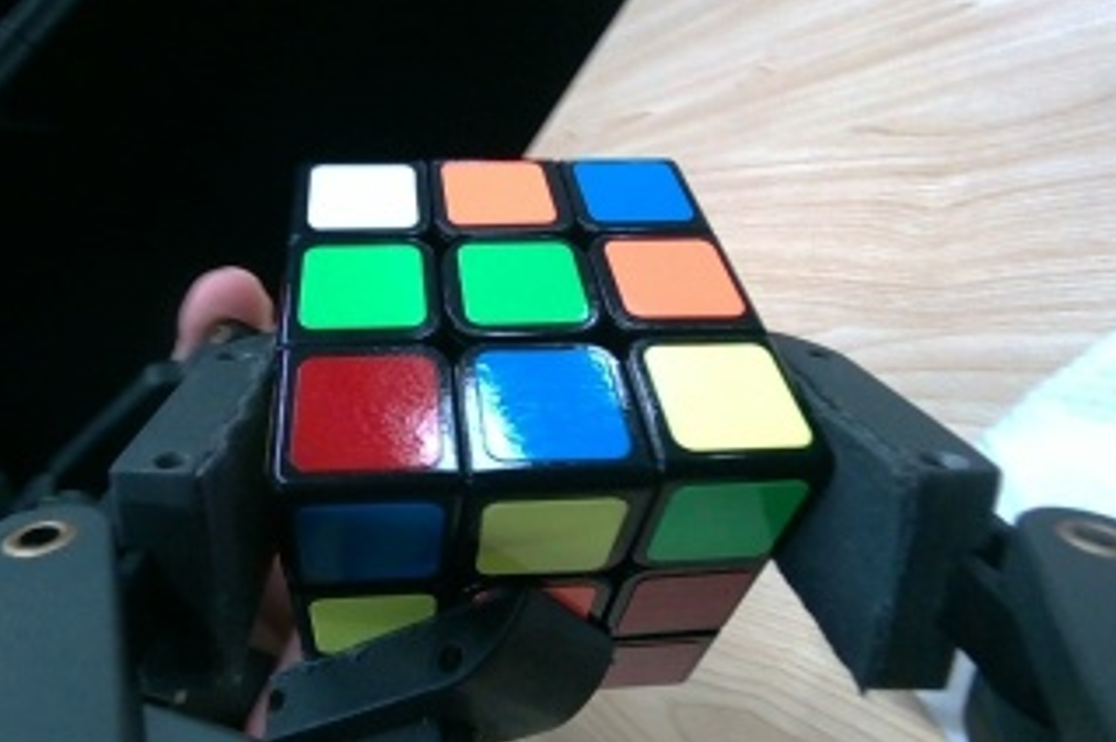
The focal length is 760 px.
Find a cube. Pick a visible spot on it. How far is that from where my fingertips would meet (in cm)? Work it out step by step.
Where the fingertips would meet: at (512, 383), depth ≈ 11.2 cm
Cube: at (526, 320), depth ≈ 8.4 cm
Forward = object depth - fingertip depth = 8.4 - 11.2 = -2.8 cm
Right of the fingertips ≈ -0.1 cm
Down from the fingertips ≈ -0.9 cm
Distance = sqrt(forward^2 + right^2 + down^2) = sqrt((-2.8)^2 + (-0.1)^2 + (-0.9)^2) = 2.9 cm
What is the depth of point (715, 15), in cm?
45.8
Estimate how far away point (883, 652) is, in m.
0.070
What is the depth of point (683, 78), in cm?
43.9
